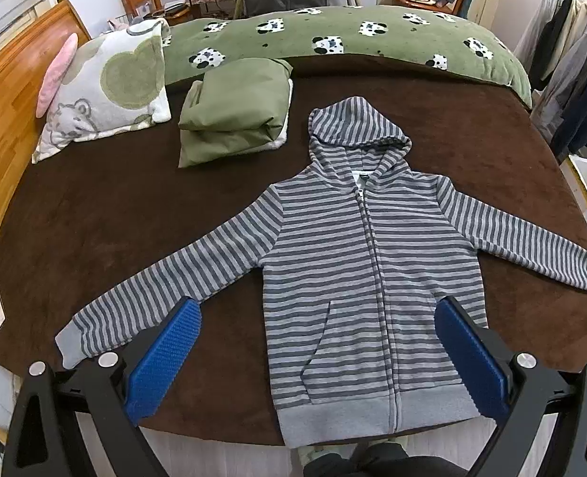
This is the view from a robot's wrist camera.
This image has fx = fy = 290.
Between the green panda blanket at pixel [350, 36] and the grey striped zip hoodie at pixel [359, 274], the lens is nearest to the grey striped zip hoodie.
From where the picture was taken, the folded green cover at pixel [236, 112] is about 0.586 m away.
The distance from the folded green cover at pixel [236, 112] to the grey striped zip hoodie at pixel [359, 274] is 0.418 m.
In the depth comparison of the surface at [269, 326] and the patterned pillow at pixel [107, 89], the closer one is the surface at [269, 326].
